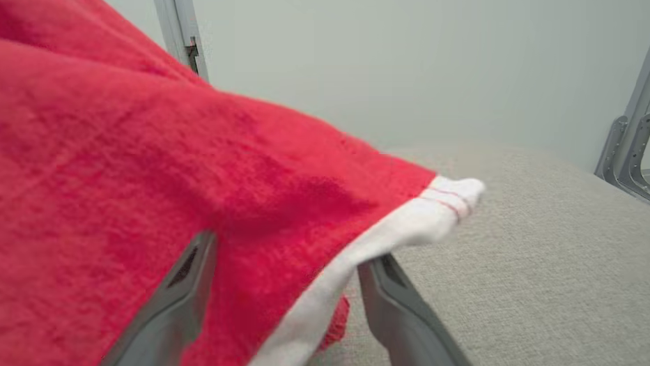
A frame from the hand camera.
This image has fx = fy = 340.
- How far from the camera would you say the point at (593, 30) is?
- 741 mm.
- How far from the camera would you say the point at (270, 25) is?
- 640 mm.
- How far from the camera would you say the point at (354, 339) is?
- 205 mm.
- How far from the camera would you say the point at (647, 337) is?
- 207 mm.
